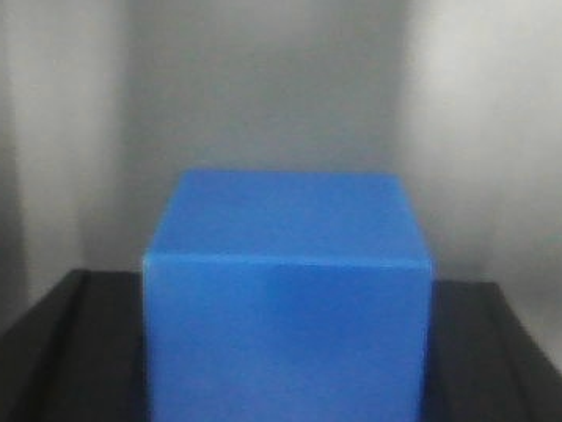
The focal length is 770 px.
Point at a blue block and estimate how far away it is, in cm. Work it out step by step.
Position in the image: (288, 280)
Edge pixels: (148, 331), (425, 338)
Size in pixels = sqrt((425 - 148)^2 + (338 - 331)^2) = 277 px
Actual size: about 3.4 cm
Distance = focal length * actual size / size in pixels = 770 * 3.4 / 277 = 9.5 cm
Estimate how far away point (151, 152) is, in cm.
12.6
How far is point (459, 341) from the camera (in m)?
0.10
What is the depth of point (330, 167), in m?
0.13
